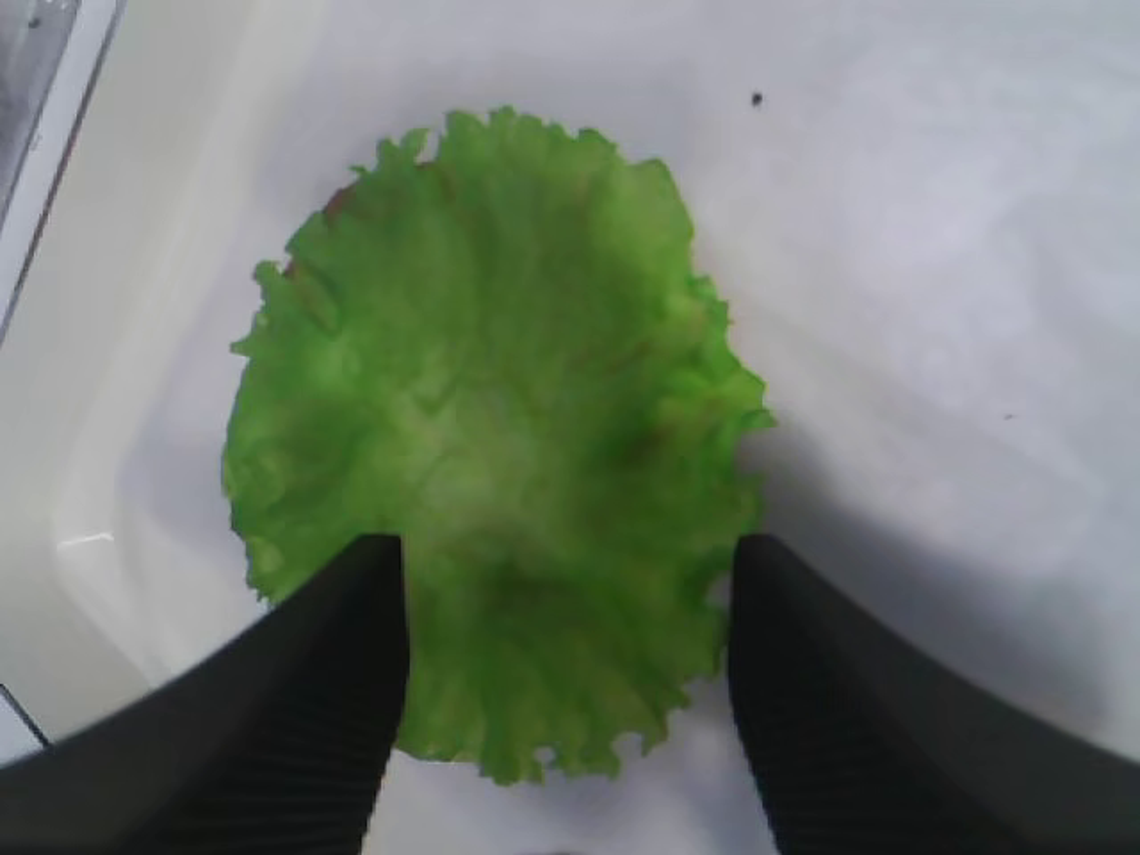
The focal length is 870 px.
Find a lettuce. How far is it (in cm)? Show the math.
Pixel: (492, 374)
Edges: (410, 754), (576, 135)
Size in pixels = √((576 - 410)² + (754 - 135)²) = 641 px
Actual size ≈ 11.5 cm
Distance = focal length × actual size / size in pixels = 870 × 11.5 / 641 = 15.6 cm
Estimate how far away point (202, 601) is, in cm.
21.6
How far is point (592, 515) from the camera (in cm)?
14.8
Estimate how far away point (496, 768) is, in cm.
15.0
